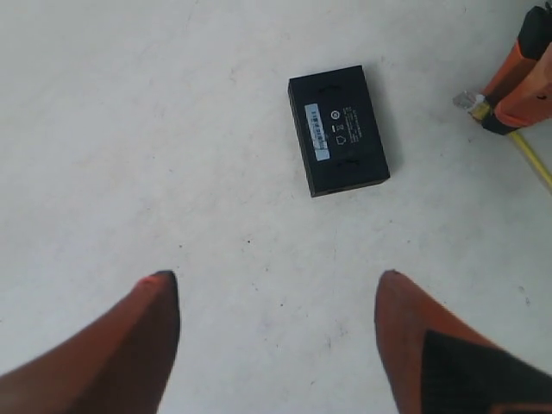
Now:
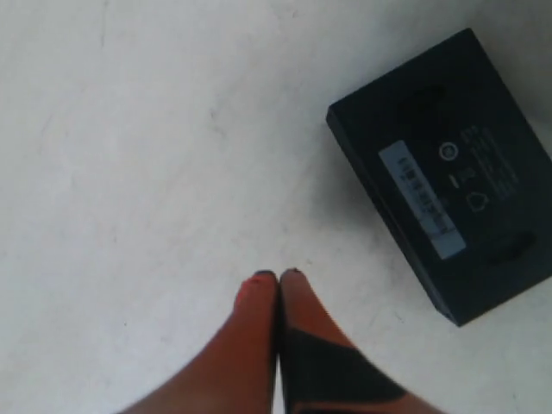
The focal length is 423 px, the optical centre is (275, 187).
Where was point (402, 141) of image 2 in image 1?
[316, 104]
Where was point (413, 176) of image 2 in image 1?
[316, 121]
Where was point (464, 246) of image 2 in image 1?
[328, 157]
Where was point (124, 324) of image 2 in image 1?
[152, 159]
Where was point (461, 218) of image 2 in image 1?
[331, 145]
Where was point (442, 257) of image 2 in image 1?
[318, 159]
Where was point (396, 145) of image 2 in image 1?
[313, 105]
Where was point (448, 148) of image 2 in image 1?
[335, 113]
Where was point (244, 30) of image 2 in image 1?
[261, 37]
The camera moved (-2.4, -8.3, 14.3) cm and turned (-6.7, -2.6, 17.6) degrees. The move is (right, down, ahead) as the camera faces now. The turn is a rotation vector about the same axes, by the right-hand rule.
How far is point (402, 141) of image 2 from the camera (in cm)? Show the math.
Match in image 1: (316, 104)
Lens distortion: small
Without the rotation = (316, 104) rotated by (6.7, 2.6, -17.6) degrees = (301, 40)
Shift in x = 301 - 402 = -101 px
Pixels from centre = 301 - 275 = 26 px
Depth = (focal length · move right - pixels from centre · move ahead) / shift = (423 · (-2.4) - 26 · 14.3) / (-101) = (-1015.2 - 371.8) / (-101) = -1387 / (-101) = 13.7 cm
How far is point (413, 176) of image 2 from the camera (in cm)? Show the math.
Match in image 1: (316, 121)
Lens distortion: small
Without the rotation = (316, 121) rotated by (6.7, 2.6, -17.6) degrees = (306, 57)
Shift in y = 57 - 176 = -119 px
Pixels from centre = 57 - 187 = -130 px
Depth = (focal length · move down - pixels from centre · move ahead) / shift = (423 · (-8.3) - (-130) · 14.3) / (-119) = (-3510.9 - (-1859)) / (-119) = -1651.9 / (-119) = 13.9 cm
